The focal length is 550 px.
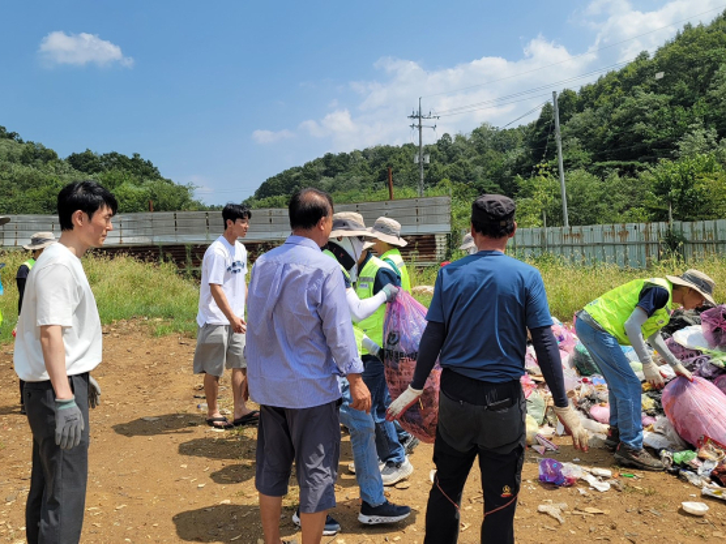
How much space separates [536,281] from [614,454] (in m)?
2.54

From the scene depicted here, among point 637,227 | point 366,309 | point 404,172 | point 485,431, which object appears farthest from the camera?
point 404,172

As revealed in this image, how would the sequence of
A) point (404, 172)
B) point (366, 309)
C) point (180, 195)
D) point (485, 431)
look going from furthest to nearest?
point (404, 172)
point (180, 195)
point (366, 309)
point (485, 431)

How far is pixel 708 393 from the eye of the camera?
3.89m

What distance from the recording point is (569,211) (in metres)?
38.5

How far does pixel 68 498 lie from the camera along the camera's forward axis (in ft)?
6.60

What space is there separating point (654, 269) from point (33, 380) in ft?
38.8

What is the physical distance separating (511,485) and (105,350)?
23.7 feet

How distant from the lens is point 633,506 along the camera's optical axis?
3302mm

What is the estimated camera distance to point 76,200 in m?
2.13

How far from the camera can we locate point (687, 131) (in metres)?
41.3

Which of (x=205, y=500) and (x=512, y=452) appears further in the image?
(x=205, y=500)

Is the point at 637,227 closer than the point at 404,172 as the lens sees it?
Yes

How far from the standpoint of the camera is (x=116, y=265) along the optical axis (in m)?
13.4

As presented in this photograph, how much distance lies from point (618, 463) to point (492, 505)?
2317 mm

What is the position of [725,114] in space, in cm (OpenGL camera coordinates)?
(2634, 1150, -4065)

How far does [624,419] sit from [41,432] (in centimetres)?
357

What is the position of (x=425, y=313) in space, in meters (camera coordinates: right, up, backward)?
(0.35, -0.24, -3.11)

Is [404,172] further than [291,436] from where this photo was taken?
Yes

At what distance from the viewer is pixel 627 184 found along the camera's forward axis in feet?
132

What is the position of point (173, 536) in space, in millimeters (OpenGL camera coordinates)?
(-1005, -1401, -2869)

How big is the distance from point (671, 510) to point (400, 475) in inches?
62.4

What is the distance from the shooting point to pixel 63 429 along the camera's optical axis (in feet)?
6.36
